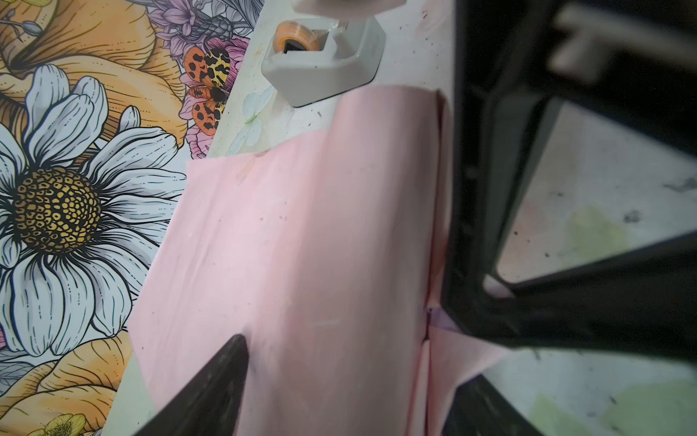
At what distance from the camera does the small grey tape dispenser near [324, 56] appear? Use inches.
Somewhere near 8.5 in.
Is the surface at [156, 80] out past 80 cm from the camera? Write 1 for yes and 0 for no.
0
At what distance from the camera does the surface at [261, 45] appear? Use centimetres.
It's roughly 41.0 cm from the lens.
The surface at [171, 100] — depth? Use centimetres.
40.6 cm, roughly.
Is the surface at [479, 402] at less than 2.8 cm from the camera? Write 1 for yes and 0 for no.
0
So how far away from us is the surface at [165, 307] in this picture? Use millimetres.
Looks like 181 mm.
